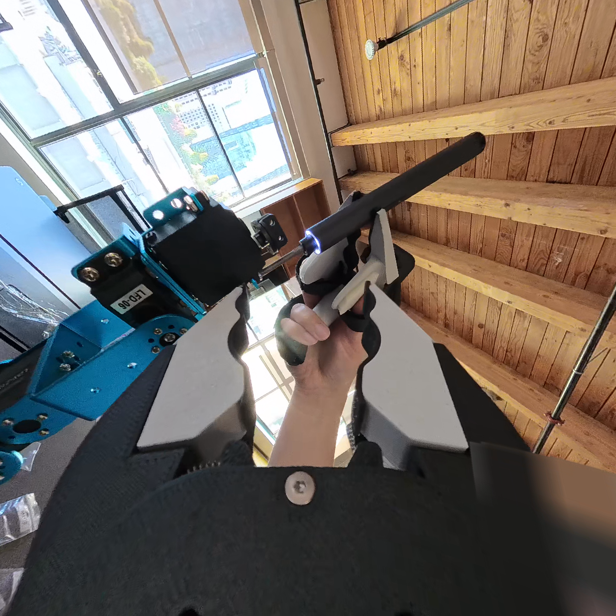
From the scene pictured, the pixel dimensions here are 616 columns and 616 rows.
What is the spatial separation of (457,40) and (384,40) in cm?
65.0

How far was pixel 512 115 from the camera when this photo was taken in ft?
4.749

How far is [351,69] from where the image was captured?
269.3 centimetres

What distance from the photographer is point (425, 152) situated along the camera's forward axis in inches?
95.42

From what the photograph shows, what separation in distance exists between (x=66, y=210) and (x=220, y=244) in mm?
2390

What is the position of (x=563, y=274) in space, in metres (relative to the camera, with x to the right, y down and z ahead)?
(1.889, -0.245, 1.908)

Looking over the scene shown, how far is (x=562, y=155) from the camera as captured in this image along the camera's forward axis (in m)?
1.587

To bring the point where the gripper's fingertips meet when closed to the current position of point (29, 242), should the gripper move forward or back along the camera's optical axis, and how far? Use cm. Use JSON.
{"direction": "forward", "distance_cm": 102.6}

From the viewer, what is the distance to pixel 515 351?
2.644 metres

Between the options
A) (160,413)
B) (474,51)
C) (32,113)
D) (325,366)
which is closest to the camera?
(160,413)

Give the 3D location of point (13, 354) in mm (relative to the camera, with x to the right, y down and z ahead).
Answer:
(-423, 66, 371)

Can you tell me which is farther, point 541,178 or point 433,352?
point 541,178

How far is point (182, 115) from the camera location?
107.39 inches

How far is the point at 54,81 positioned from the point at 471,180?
369.2cm

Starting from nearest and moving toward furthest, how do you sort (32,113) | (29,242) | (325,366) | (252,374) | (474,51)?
(325,366) → (29,242) → (474,51) → (32,113) → (252,374)

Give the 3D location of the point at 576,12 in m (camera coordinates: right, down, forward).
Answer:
(1.325, -1.458, 1.275)

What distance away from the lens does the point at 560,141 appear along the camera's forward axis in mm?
1566

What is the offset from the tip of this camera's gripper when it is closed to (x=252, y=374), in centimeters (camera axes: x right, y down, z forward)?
(-100.8, 124.0, 458.4)

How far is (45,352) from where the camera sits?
0.127m

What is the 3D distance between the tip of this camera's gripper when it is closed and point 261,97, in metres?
3.676

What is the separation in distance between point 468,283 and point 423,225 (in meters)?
0.922

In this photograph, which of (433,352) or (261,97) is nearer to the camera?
(433,352)

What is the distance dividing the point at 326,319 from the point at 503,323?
120.47 inches

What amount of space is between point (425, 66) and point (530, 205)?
1.412 meters

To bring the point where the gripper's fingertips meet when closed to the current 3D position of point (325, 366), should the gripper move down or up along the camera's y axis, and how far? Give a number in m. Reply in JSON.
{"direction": "down", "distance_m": 0.071}

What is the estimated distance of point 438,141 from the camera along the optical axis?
2252mm
